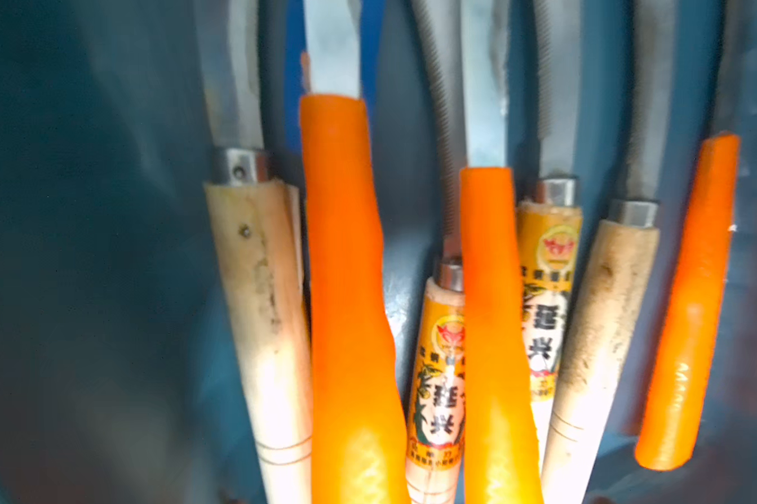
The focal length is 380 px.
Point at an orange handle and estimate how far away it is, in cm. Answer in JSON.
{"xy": [664, 447], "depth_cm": 18.6}
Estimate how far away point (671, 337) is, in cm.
17.2
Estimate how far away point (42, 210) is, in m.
0.076
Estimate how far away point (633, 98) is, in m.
0.134
